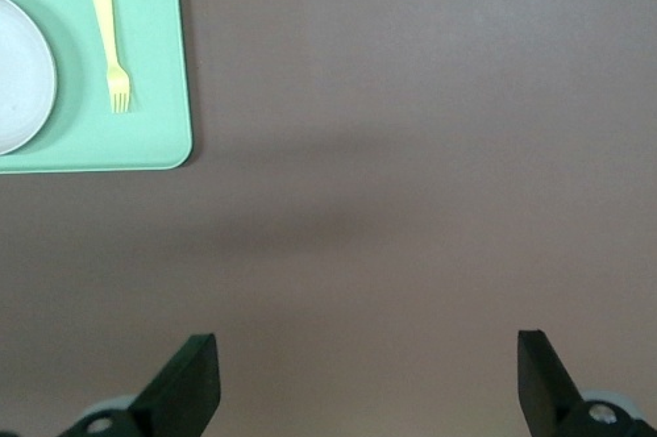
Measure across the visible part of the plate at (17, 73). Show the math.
Physical span ~ 16.7 cm
Edges: (17, 5), (17, 148)
Apparent span = 148 - 5 = 143 px
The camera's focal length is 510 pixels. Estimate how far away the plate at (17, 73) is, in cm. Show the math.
Depth = focal length * physical span / apparent span = 510 * 16.7 / 143 = 59.6 cm
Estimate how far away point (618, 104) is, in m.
0.601
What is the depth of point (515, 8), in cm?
58.4
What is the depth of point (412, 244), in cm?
63.4
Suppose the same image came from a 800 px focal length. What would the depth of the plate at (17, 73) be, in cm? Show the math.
Depth = focal length * physical span / apparent span = 800 * 16.7 / 143 = 93.4 cm
